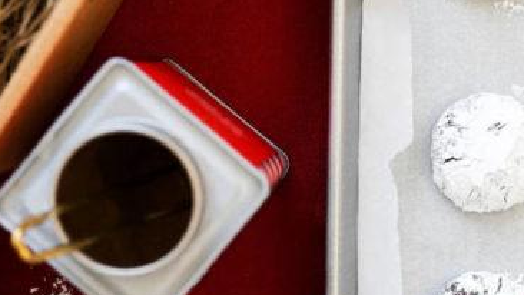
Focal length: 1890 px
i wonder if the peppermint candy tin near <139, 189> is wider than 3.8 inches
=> nope
